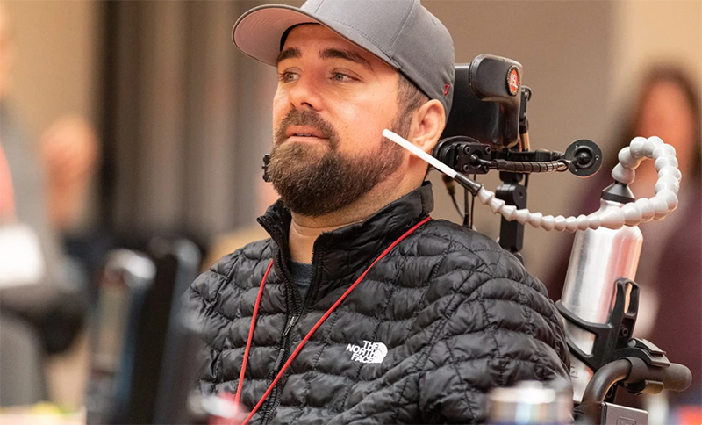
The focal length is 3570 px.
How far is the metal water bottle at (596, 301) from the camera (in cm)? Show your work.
Endpoints: (624, 226), (577, 402)
Physical span: about 22.5 cm
Apparent span = sqrt((624 - 577)^2 + (402 - 226)^2) = 182 px
Distance from the camera = focal length * physical span / apparent span = 3570 * 22.5 / 182 = 441.3 cm
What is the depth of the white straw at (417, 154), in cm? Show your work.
Endpoints: (383, 130), (456, 176)
Physical span: about 10.5 cm
Apparent span = sqrt((456 - 383)^2 + (176 - 130)^2) = 86 px
Distance from the camera = focal length * physical span / apparent span = 3570 * 10.5 / 86 = 435.9 cm
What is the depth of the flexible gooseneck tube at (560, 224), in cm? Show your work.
Endpoints: (387, 139), (673, 147)
Physical span: about 34.2 cm
Apparent span = sqrt((673 - 387)^2 + (147 - 139)^2) = 286 px
Distance from the camera = focal length * physical span / apparent span = 3570 * 34.2 / 286 = 426.9 cm
